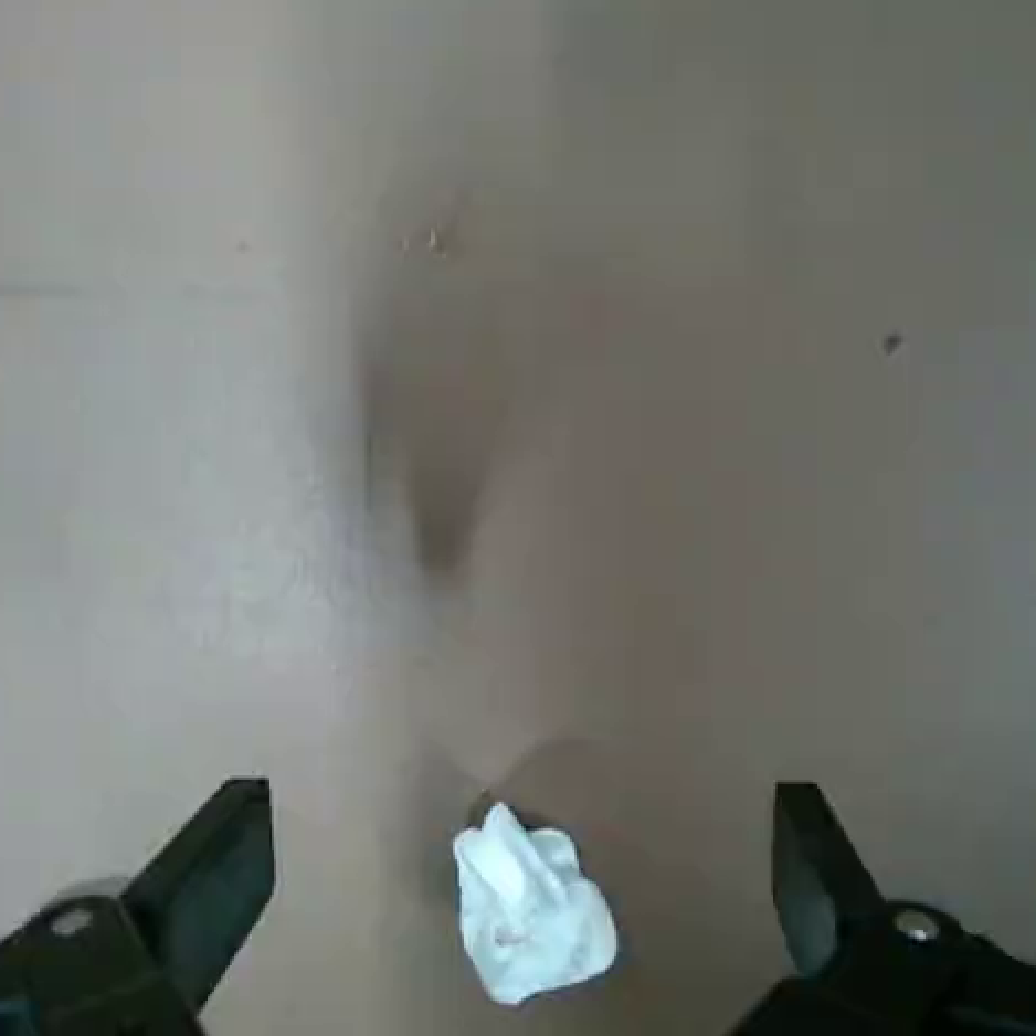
Prompt: Does the width of the modeling clay sample located at <533, 911> exceed 2.1 centimetres?
Response: yes

Prompt: Measure longest side of the modeling clay sample located at <533, 911>. [centimetres]
Response: 4.8

Prompt: How far into the scene is the modeling clay sample located at <533, 911>, counting from the camera in centimetres?
Response: 20.7

